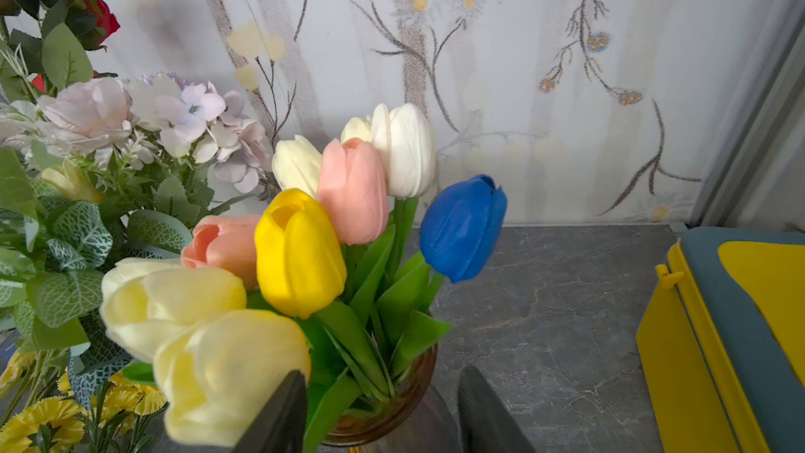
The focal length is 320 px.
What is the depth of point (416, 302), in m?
0.17
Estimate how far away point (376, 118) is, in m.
0.16
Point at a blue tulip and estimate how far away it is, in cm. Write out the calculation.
Pixel: (465, 215)
Endpoints: (430, 206), (495, 243)
Size in pixels = √((495 − 430)² + (243 − 206)²) = 75 px
True size ≈ 3.1 cm
Depth = focal length × true size ÷ size in pixels = 320 × 3.1 ÷ 75 = 13.2 cm
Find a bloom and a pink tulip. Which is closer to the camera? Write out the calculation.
Bloom: at (301, 272), depth ≈ 11.4 cm
Pink tulip: at (351, 195), depth ≈ 13.6 cm
Compare the depths: 11.4 < 13.6
Closer: bloom
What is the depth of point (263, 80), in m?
0.50
